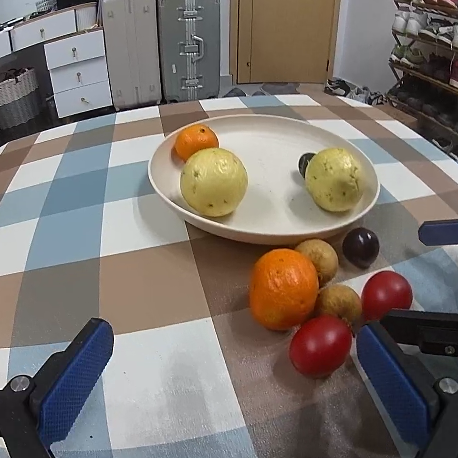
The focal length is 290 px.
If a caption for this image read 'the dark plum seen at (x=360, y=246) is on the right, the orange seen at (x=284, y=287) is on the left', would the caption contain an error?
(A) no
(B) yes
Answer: (A)
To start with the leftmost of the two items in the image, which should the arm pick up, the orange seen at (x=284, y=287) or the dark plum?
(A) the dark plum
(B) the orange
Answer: (B)
